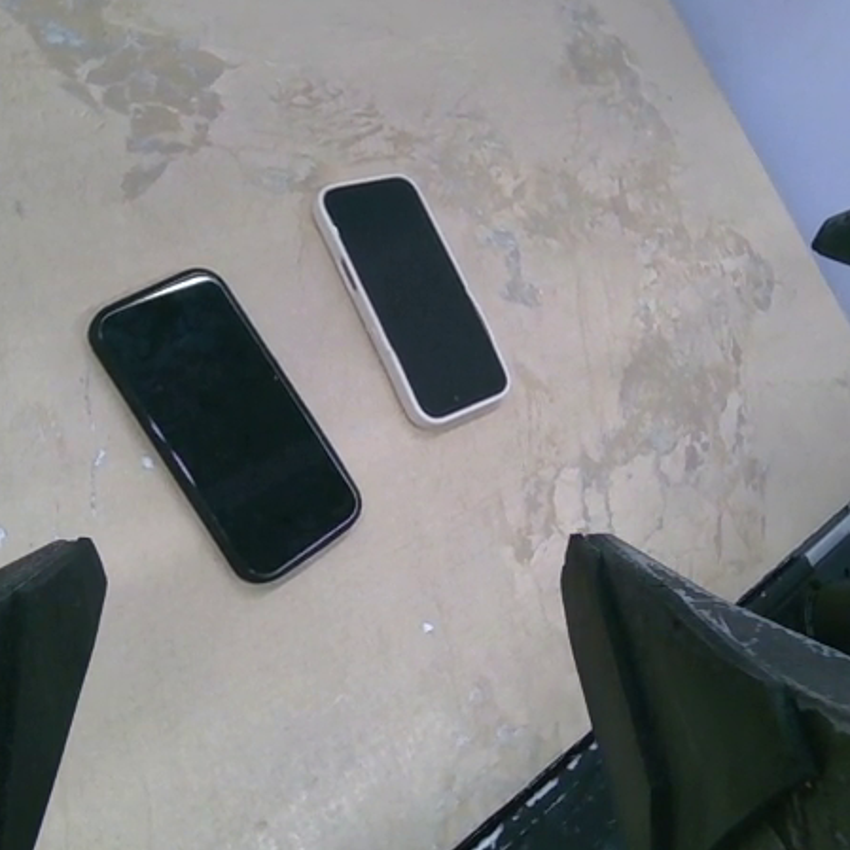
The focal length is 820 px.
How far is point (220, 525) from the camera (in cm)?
37.5
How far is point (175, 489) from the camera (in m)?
0.379
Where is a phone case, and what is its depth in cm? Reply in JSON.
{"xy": [120, 373], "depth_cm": 37.5}
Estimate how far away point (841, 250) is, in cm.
30.8
